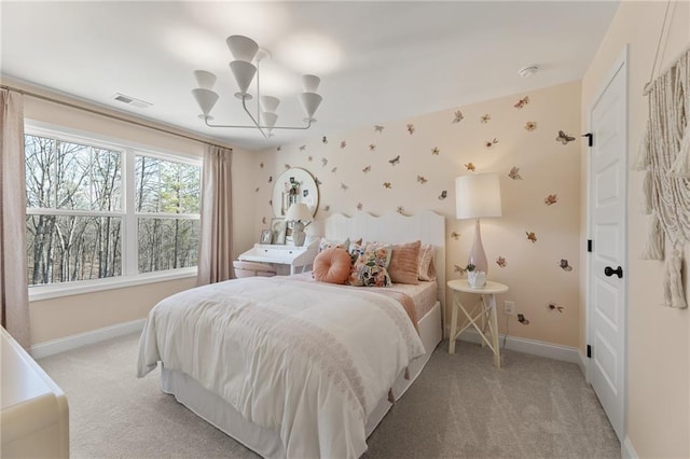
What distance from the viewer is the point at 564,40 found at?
6.20 feet

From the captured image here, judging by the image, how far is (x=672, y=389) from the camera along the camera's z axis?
108cm

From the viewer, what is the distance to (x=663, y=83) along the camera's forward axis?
107cm

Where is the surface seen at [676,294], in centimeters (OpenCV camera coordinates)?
(116, 23, 101)

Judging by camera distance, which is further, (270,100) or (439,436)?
(270,100)

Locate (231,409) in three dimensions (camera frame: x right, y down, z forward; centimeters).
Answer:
(-62, 98, 158)

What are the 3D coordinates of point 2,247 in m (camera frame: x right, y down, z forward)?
(-2.75, 0.14, 2.32)

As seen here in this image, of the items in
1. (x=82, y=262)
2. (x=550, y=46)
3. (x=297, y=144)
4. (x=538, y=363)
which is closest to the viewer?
(x=550, y=46)

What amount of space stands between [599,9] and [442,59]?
867mm

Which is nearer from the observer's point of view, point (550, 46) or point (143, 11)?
point (143, 11)

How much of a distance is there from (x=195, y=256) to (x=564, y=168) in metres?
4.28

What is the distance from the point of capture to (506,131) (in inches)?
106

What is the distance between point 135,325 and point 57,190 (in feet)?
5.15

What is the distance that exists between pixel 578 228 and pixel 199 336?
2939mm

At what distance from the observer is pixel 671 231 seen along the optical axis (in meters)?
1.05

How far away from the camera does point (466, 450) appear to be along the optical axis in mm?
1493

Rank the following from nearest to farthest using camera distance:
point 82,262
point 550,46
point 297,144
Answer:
point 550,46 < point 82,262 < point 297,144

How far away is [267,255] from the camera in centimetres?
385

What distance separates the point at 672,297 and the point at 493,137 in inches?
81.4

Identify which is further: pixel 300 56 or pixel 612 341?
pixel 300 56

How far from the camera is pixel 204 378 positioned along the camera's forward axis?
5.21 ft

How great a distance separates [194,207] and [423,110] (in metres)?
3.14

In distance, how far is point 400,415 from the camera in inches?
70.0
